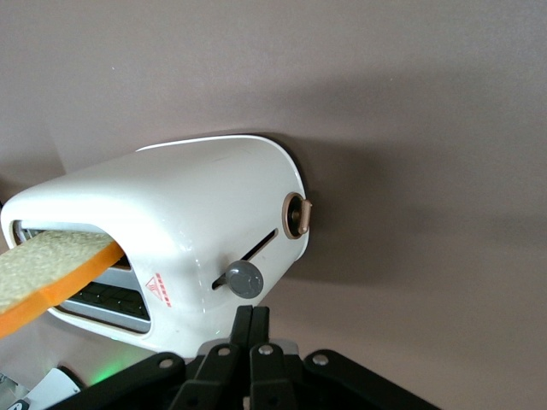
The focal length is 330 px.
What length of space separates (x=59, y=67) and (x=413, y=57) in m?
0.416

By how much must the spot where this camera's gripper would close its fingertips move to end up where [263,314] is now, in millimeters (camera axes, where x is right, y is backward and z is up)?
(4, 12, 6)

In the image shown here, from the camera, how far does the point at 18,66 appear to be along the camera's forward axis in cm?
44.7

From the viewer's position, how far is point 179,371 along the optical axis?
0.338 feet

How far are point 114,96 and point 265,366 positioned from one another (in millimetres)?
384

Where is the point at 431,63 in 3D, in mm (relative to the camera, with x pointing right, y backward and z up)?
(107, -228, 99)

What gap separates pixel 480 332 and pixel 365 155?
18.5 centimetres

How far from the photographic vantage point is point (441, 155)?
0.809ft

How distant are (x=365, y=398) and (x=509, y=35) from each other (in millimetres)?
231

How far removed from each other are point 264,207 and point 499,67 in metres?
0.182

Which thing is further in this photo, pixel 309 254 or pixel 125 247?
pixel 309 254

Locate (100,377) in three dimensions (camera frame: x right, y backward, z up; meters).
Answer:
(-0.407, -0.750, -0.395)

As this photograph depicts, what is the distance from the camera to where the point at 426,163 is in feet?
0.832

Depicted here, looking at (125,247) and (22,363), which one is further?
(22,363)

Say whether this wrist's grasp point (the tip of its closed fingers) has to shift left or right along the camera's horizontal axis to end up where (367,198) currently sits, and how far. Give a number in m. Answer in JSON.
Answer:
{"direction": "right", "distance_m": 0.088}

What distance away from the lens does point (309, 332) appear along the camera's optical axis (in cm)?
38.0

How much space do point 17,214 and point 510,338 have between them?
409mm

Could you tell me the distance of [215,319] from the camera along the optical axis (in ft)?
0.662

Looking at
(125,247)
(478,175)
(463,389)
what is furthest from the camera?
(463,389)

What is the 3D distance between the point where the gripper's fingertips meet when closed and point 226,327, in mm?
66

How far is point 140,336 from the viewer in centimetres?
23.2

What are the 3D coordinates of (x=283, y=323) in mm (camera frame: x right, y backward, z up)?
(7, -395, -141)

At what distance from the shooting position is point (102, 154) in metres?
0.433

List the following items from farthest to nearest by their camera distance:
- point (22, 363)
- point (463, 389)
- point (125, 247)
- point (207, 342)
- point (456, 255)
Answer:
point (22, 363), point (463, 389), point (456, 255), point (125, 247), point (207, 342)

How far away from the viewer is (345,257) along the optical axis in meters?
0.319

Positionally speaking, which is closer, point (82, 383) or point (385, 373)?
point (385, 373)

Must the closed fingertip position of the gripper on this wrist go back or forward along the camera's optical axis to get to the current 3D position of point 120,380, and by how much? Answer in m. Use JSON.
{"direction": "back", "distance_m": 0.061}
